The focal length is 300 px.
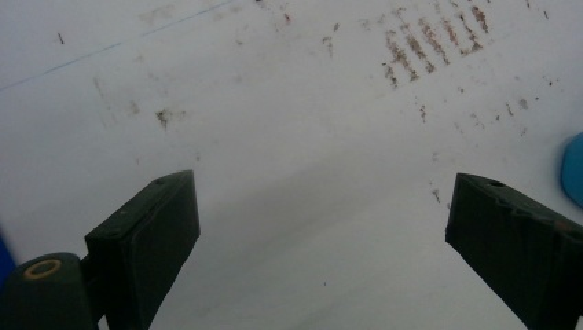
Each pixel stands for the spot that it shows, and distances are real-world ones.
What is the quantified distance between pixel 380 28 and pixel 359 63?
0.078 feet

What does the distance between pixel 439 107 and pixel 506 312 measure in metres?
0.12

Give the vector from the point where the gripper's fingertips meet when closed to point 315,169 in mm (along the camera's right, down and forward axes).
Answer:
(2, -5, 37)

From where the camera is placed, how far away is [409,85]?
0.526ft

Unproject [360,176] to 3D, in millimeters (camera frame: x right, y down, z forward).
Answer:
(35, 6, 153)

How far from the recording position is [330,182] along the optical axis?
0.15 m

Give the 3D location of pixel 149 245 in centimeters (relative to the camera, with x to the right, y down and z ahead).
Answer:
(-3.2, 1.8, 6.7)

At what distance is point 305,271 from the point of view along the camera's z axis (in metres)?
0.15

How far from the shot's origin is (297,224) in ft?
0.48

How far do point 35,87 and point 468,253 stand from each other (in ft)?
0.60

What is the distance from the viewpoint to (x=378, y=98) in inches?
6.19

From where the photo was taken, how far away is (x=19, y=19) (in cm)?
13.5

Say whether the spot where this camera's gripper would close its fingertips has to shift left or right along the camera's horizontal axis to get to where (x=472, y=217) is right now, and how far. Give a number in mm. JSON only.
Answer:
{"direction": "right", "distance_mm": 39}

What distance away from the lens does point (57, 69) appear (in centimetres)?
13.6

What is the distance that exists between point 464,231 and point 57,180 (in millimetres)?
163

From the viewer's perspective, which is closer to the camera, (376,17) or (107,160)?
(107,160)

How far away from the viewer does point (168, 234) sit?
7.7cm

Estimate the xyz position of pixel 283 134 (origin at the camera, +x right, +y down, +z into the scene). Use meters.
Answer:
(-0.004, -0.016, 0.149)

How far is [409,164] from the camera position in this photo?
6.20 inches

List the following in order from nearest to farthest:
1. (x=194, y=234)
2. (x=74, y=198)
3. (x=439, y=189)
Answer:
(x=194, y=234), (x=74, y=198), (x=439, y=189)

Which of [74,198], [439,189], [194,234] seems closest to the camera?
[194,234]

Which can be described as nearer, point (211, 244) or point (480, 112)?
point (211, 244)

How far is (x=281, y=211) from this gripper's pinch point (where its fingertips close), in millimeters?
39

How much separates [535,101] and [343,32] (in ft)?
0.39

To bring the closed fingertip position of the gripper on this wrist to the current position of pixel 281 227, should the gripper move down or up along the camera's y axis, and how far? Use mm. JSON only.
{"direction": "down", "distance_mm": 23}

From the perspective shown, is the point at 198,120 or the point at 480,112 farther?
the point at 480,112

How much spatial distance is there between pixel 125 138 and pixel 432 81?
6.28 inches
